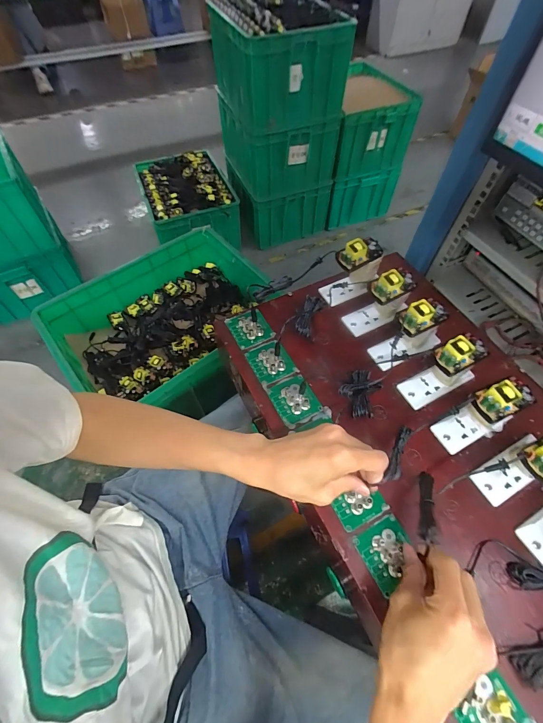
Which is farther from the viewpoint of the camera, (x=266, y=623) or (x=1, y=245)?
(x=1, y=245)

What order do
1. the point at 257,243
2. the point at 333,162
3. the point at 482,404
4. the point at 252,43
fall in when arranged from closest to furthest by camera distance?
1. the point at 482,404
2. the point at 252,43
3. the point at 333,162
4. the point at 257,243

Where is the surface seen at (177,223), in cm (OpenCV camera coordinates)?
(-42.6, -62.8, 148.5)

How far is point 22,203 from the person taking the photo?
1210 mm

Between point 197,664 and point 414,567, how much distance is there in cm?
33.3

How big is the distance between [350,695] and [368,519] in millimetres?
291

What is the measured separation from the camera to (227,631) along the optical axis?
488 mm

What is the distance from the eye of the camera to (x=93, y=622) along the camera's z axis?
1.099 ft

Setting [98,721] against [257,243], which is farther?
[257,243]

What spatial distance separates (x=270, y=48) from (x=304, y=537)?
1.683 metres

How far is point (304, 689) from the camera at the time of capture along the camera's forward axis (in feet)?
1.550

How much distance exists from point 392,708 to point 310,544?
83.6 centimetres

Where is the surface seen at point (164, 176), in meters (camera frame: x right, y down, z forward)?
(-0.507, -0.876, 1.551)

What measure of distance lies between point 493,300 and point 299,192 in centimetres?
119.3

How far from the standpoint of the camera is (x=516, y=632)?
0.351 m

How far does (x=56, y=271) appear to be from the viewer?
1402 millimetres

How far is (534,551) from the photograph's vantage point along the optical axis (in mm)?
386

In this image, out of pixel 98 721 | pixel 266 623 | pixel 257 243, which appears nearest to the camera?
pixel 98 721

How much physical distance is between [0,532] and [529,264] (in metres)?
0.753

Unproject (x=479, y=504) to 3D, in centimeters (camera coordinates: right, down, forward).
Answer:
(26.5, 18.2, 41.7)

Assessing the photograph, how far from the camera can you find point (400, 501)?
41.5 centimetres

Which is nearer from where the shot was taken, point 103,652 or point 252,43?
point 103,652

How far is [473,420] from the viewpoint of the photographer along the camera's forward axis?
0.465 metres
